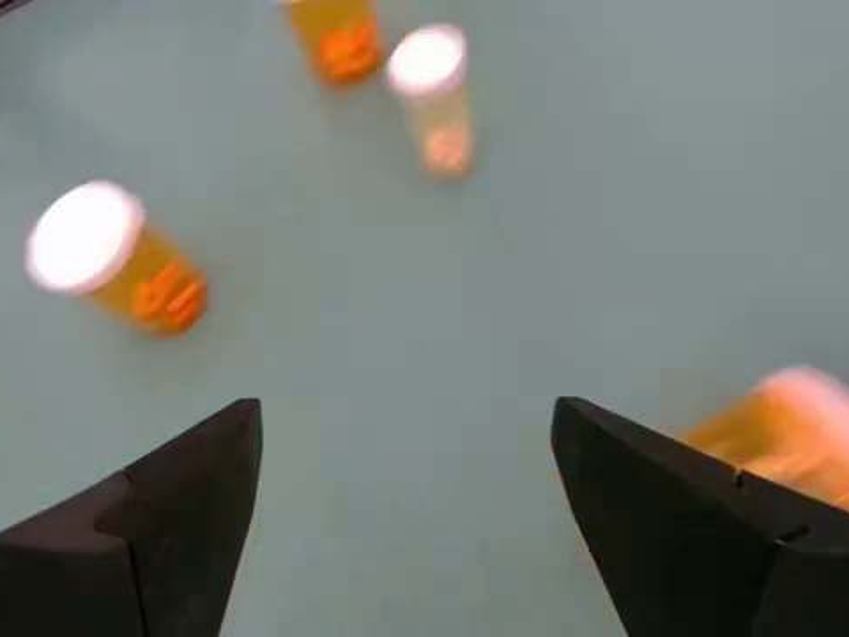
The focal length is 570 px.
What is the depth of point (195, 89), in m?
0.321
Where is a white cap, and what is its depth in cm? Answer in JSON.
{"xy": [87, 229], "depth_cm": 22.2}
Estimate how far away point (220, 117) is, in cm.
30.9
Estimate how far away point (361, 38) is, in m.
0.273
